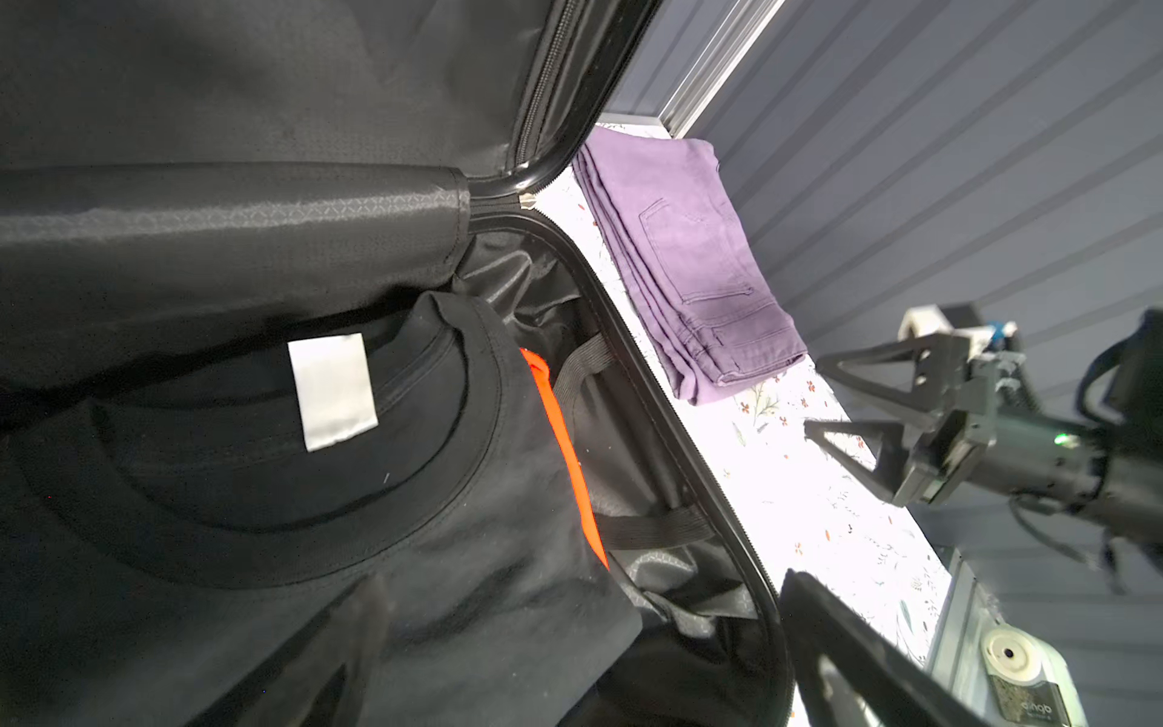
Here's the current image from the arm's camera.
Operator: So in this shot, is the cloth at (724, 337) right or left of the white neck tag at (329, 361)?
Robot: Right
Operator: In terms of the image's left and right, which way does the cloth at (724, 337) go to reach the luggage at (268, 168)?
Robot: Left
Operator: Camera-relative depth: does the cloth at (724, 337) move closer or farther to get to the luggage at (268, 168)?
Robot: Closer
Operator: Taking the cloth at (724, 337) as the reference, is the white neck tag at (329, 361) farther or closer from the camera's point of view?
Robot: Closer
